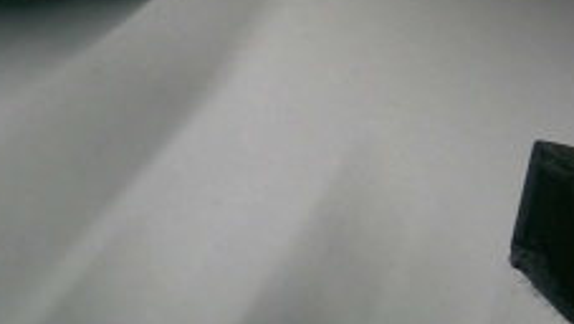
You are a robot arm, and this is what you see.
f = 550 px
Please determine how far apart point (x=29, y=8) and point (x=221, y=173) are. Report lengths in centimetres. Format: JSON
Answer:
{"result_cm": 8.1}
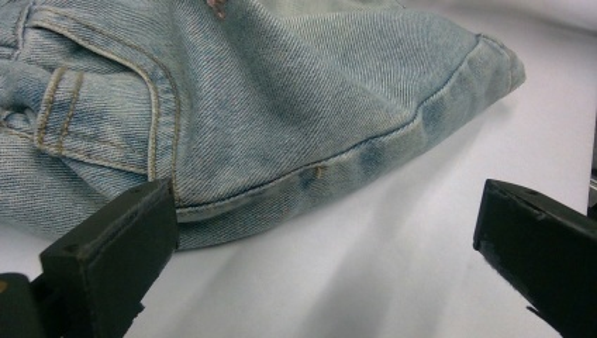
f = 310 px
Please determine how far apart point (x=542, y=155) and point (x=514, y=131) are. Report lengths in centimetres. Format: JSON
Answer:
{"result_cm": 2.1}
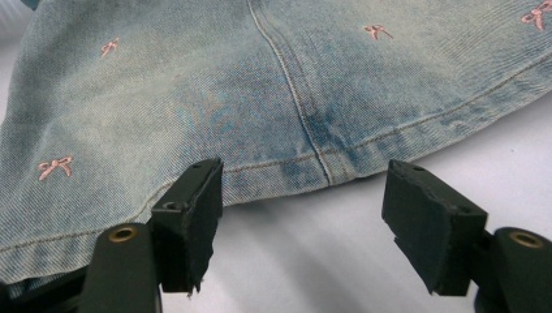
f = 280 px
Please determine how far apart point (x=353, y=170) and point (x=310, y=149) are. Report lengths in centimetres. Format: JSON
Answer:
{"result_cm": 2.3}
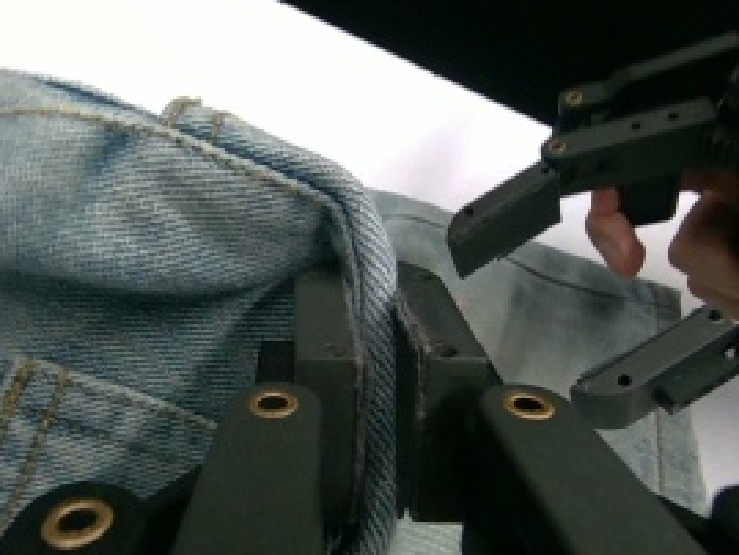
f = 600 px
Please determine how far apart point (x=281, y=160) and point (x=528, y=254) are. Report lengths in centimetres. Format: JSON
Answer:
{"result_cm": 22.8}
